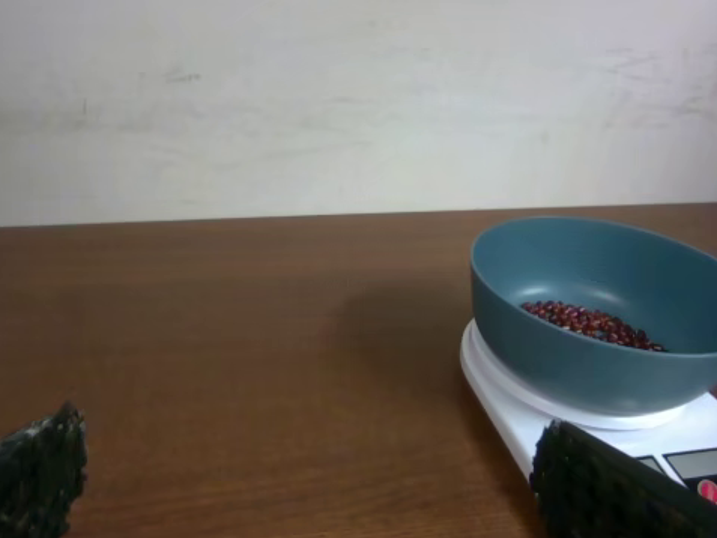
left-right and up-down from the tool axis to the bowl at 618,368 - 0.156 m right, then 0.083 m down
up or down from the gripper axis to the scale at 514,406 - down
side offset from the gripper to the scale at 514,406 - 0.127 m right
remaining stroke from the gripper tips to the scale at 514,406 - 0.173 m
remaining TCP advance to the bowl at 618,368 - 0.132 m
